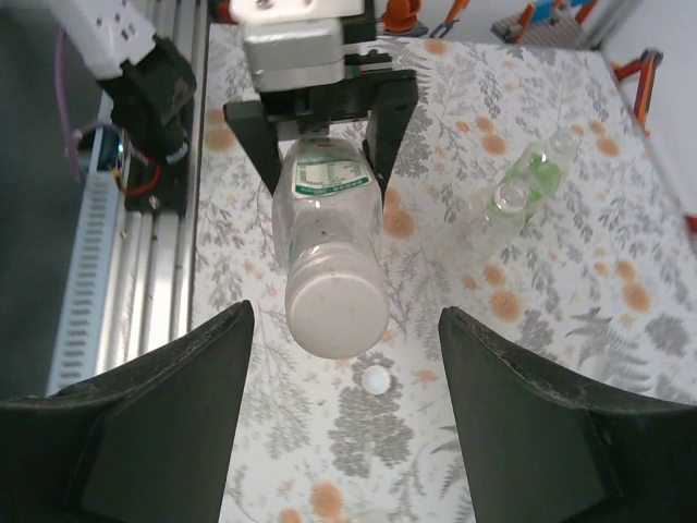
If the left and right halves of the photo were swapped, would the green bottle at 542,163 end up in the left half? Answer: yes
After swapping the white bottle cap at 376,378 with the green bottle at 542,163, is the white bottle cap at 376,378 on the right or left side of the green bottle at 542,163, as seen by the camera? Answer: right
